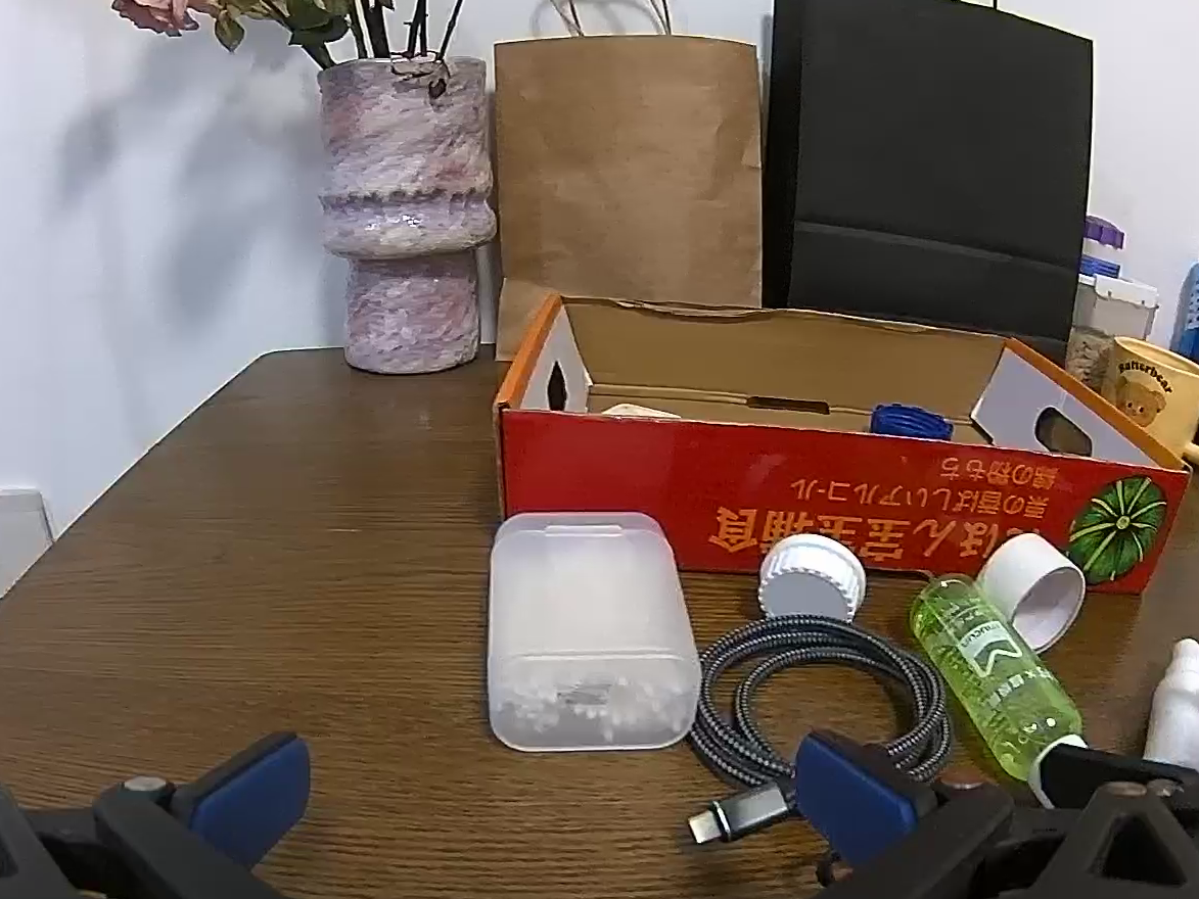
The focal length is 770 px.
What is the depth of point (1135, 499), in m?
0.28
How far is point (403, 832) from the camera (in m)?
0.20
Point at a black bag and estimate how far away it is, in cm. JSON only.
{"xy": [929, 128], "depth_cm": 44.5}
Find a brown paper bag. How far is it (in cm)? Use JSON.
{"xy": [629, 141], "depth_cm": 51.1}
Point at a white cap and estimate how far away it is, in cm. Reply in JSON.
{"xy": [811, 574], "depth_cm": 26.2}
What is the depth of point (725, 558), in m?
0.31
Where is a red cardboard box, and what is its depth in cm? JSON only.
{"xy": [765, 455], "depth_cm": 28.7}
